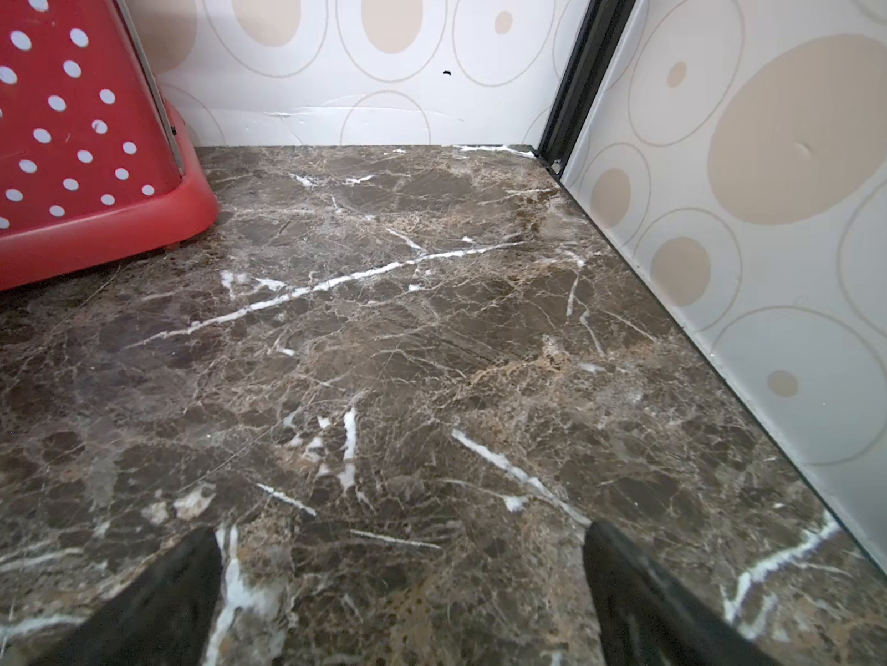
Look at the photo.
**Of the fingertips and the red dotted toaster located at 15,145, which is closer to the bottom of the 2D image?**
The fingertips.

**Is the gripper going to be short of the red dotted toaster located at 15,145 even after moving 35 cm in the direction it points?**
No.

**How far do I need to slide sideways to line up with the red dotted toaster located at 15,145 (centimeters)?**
20.3 cm to the left.

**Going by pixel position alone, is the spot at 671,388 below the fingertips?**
No.

